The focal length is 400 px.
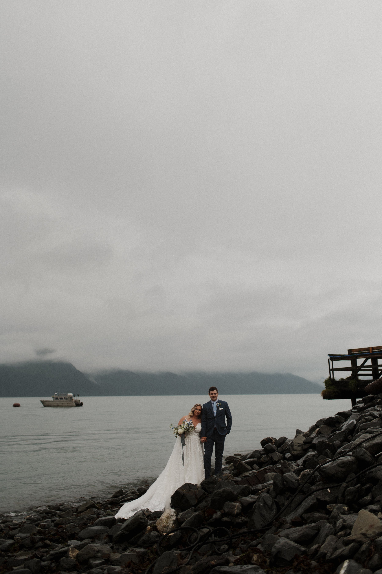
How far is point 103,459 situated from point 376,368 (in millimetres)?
23915

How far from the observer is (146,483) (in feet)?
78.7

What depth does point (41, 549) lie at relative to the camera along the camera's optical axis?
12164mm

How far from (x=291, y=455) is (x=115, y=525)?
8.13 meters

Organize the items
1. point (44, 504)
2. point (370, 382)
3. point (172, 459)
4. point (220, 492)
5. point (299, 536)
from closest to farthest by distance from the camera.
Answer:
point (299, 536)
point (220, 492)
point (172, 459)
point (44, 504)
point (370, 382)

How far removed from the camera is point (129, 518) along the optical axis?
452 inches

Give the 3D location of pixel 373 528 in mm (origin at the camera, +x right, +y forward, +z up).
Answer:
(3064, 6715, -4048)

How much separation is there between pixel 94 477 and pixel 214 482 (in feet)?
58.2

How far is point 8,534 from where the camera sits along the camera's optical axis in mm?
14219

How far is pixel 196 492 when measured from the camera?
1198cm

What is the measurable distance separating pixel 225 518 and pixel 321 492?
2.42 m

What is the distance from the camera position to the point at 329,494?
350 inches

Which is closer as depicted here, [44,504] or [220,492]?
[220,492]

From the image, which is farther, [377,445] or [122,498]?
[122,498]

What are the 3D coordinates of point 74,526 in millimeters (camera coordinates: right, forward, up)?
(-4012, 13789, -8266)

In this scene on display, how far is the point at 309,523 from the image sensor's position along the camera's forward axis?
27.2ft

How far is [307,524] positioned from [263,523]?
131cm

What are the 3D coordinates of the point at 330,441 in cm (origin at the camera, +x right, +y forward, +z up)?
(459, 1316, -510)

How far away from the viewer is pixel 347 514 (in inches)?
312

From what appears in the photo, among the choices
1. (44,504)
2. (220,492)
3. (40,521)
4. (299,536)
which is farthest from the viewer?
(44,504)

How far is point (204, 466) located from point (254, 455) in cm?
809

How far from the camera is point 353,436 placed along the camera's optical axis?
12852mm
